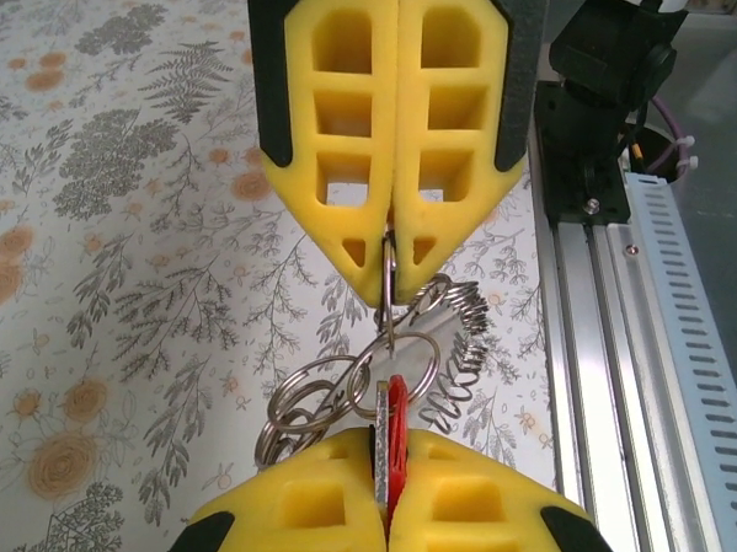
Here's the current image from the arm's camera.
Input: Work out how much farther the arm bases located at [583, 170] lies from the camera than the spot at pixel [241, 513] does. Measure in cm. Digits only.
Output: 36.5
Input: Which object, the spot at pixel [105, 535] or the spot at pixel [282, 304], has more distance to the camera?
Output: spot at pixel [282, 304]
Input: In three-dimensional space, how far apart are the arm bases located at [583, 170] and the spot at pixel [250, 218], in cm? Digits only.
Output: 30.1
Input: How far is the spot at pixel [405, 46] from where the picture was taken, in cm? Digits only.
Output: 8.5
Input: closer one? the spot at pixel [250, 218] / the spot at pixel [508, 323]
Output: spot at pixel [508, 323]
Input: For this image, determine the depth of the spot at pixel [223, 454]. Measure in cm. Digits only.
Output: 30.3
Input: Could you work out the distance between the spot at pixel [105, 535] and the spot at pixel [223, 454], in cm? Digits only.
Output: 7.6
